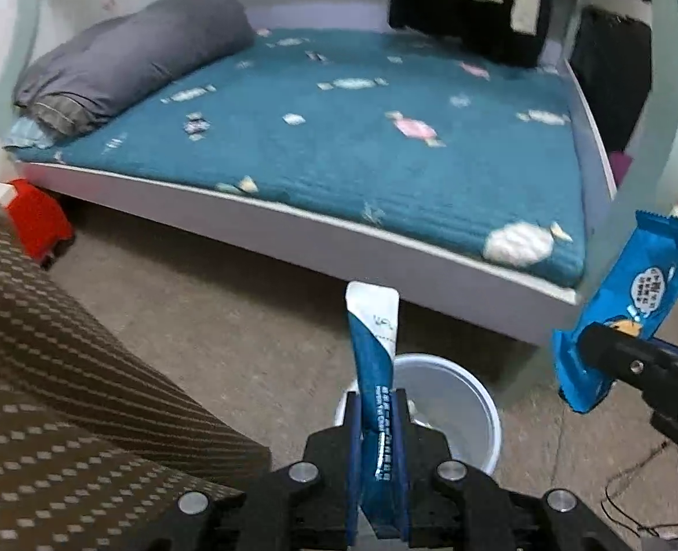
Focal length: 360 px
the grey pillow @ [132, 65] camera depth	85 cm
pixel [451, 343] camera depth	85 cm
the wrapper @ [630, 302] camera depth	12 cm
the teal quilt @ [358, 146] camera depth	63 cm
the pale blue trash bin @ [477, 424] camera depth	53 cm
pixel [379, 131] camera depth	66 cm
